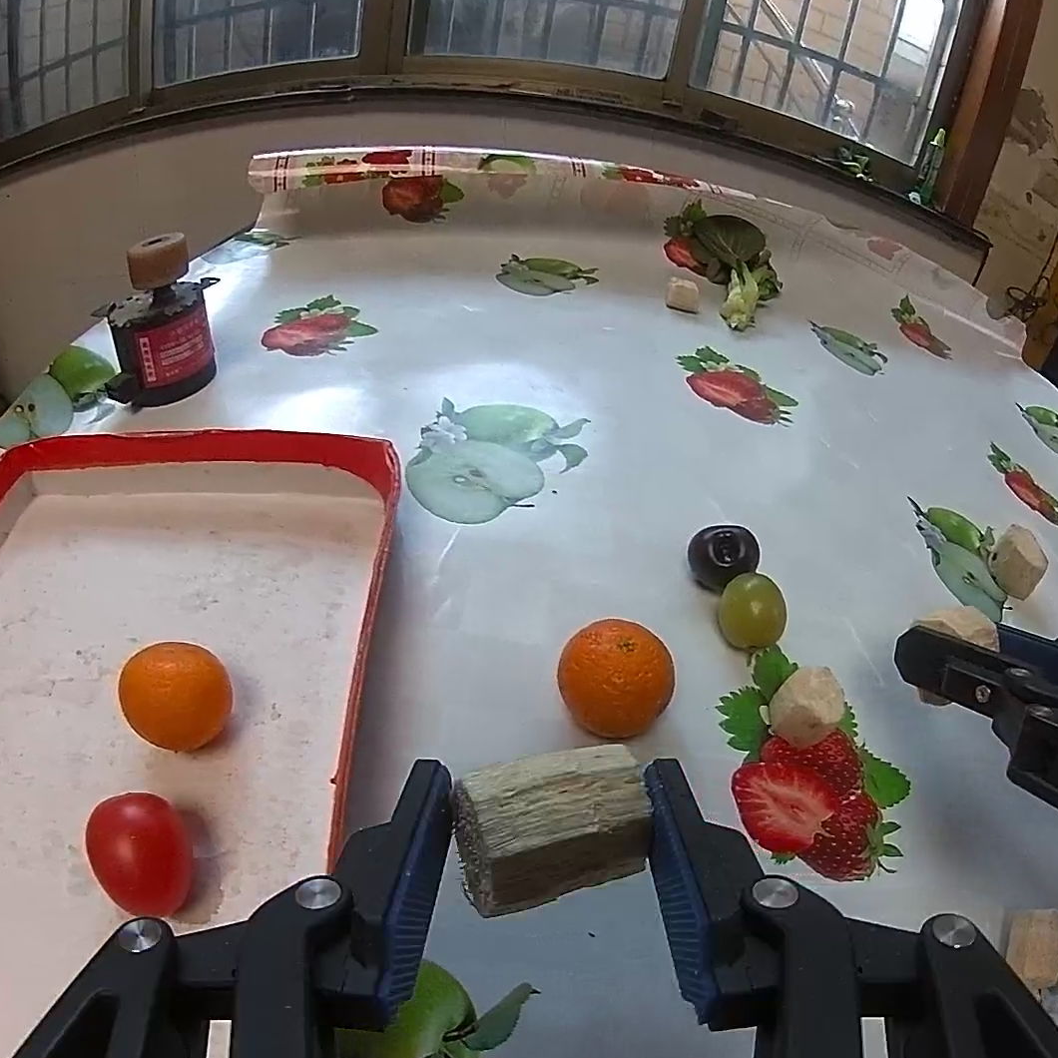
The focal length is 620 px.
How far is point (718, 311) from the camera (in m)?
0.437
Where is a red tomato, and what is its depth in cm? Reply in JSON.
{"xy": [139, 847], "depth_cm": 12.2}
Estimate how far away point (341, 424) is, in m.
0.278
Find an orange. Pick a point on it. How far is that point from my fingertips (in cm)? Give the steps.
Where the fingertips would meet: pixel (543, 778), depth ≈ 13.1 cm
Orange: pixel (616, 668), depth ≈ 17.6 cm
Forward = object depth - fingertip depth = 17.6 - 13.1 = 4.5 cm
Right of the fingertips ≈ 2.1 cm
Down from the fingertips ≈ -2.0 cm
Straight-line distance = √(forward² + right² + down²) = √(4.5² + 2.1² + (-2.0)²) = 5.4 cm
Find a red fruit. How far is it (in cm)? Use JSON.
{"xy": [783, 802], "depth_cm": 18.5}
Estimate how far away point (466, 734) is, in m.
0.188
